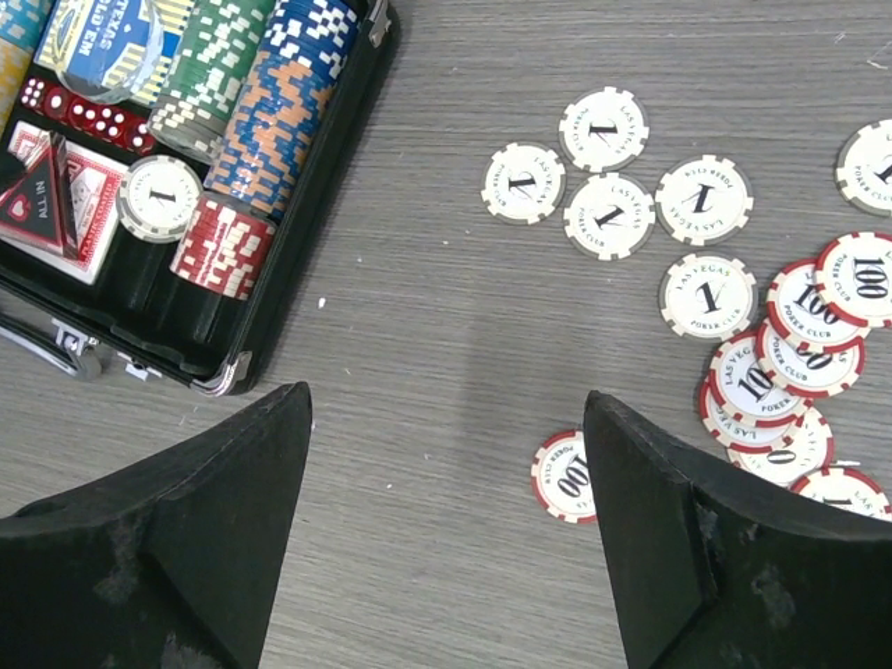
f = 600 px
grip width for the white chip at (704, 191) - 40mm
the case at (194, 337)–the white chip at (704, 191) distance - 252mm
